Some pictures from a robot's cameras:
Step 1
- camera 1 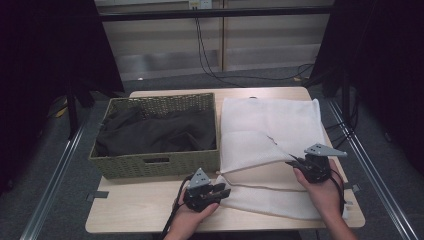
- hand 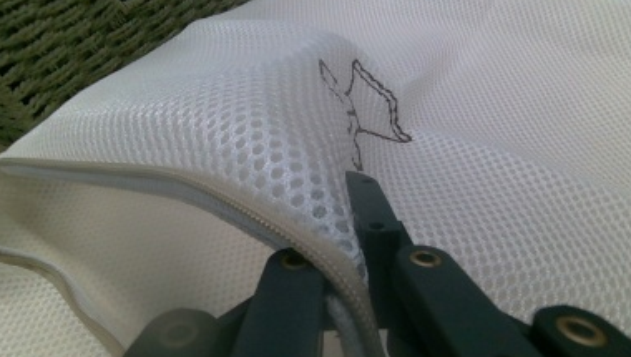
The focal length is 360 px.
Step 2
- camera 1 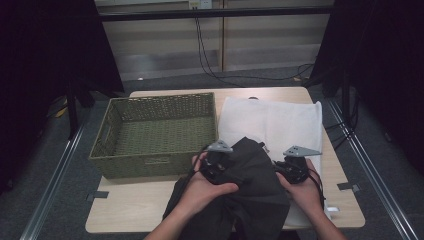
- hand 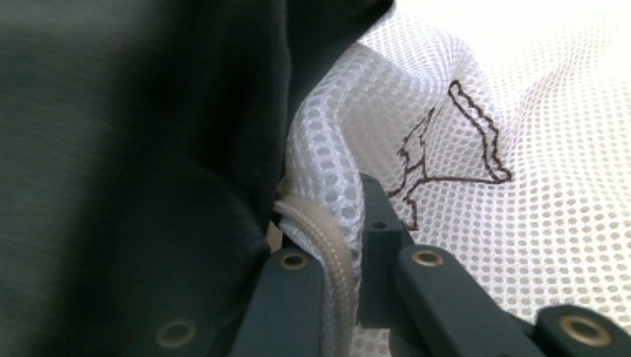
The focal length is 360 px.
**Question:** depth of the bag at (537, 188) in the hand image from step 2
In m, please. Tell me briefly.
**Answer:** About 0.154 m.

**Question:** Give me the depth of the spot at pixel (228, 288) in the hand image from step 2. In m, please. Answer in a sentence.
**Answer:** It's about 0.076 m away.

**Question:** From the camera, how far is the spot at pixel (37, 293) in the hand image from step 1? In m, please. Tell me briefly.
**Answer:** Maybe 0.161 m.

